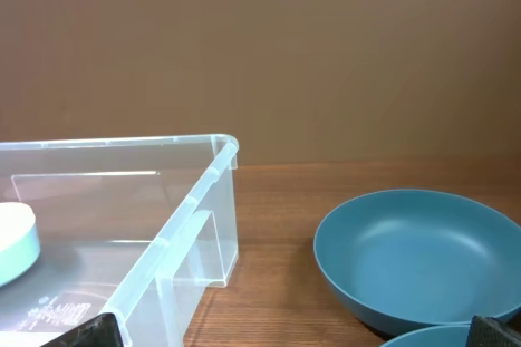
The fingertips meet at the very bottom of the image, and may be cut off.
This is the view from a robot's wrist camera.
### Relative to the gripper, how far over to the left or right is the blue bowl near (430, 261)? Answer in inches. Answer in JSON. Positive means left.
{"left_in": -5.2}

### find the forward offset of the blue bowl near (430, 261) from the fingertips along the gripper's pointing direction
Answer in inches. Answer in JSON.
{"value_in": 9.8}

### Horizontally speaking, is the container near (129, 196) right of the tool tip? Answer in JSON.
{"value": false}

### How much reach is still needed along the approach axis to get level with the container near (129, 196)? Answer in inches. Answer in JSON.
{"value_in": 12.0}

